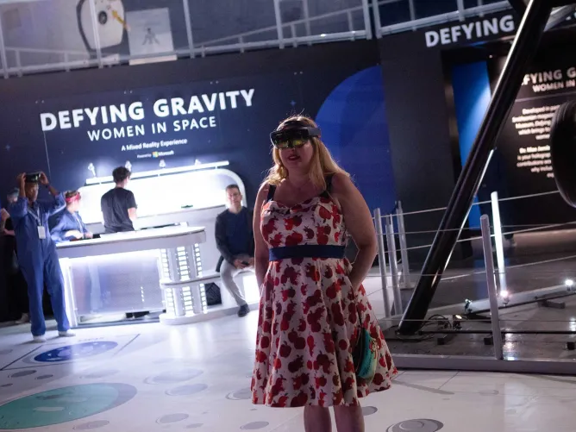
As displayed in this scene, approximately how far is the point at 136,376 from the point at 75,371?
705 mm

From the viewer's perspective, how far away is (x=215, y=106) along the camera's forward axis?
9.15m

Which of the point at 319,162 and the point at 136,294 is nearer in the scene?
the point at 319,162

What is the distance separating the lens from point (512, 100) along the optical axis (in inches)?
188

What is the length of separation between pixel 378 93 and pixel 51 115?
419 cm

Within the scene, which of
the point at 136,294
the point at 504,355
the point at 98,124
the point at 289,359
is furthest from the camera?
the point at 98,124

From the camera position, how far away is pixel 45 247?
285 inches

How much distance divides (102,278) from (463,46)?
5195 millimetres

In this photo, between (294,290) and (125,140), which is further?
(125,140)

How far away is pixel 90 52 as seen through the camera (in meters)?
9.19

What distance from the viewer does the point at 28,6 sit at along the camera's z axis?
30.0 feet

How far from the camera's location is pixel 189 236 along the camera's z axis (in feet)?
23.6

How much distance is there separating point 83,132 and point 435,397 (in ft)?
20.9

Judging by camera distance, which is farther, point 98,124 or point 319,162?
point 98,124

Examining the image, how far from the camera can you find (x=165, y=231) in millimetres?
7472

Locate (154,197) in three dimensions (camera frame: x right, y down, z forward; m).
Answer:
(-1.65, -0.22, 9.08)

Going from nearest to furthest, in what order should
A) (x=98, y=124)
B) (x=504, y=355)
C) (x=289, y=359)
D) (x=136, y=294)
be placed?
(x=289, y=359) → (x=504, y=355) → (x=136, y=294) → (x=98, y=124)

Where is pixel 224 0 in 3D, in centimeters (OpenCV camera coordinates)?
(-81, -275, 935)

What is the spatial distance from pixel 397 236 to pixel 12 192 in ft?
15.3

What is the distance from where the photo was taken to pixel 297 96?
9.29 meters

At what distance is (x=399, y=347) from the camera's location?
4916mm

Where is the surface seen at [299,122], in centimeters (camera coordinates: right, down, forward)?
(5, -36, 284)

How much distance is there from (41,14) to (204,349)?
213 inches
